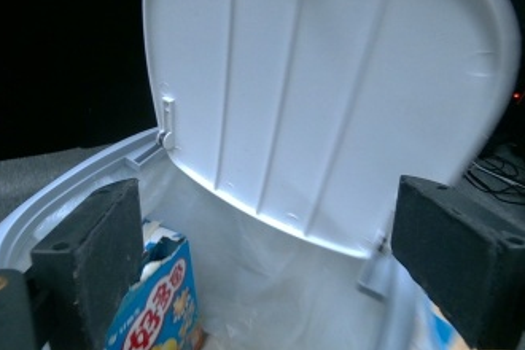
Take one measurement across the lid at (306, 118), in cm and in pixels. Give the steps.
True size ~ 18.0 cm
Edges: (158, 118), (497, 118)
Size in pixels = 497 - 158 = 339 px
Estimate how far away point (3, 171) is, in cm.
152.4
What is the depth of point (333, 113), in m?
0.165
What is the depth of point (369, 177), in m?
0.171
